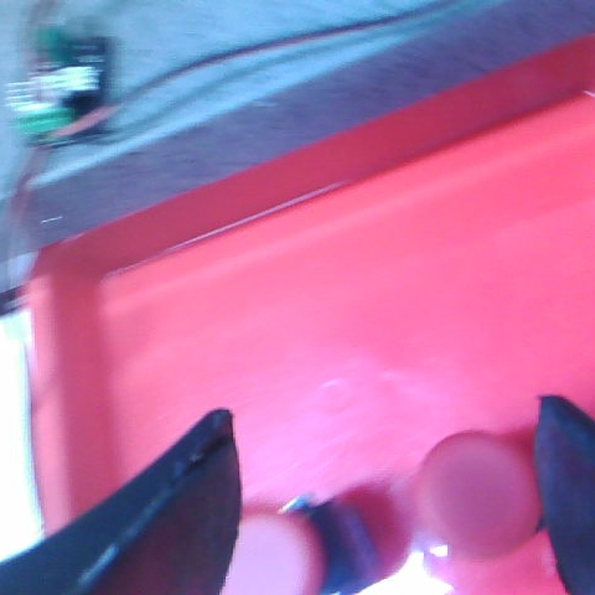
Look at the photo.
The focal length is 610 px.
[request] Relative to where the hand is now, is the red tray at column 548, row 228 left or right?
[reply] That's right.
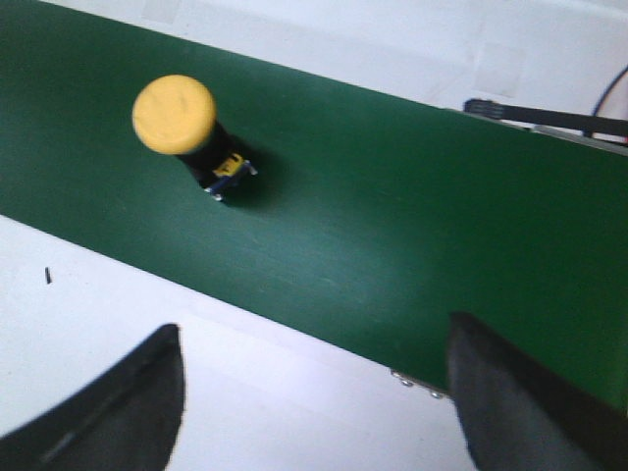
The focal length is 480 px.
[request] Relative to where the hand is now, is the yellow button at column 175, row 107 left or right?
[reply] That's left.
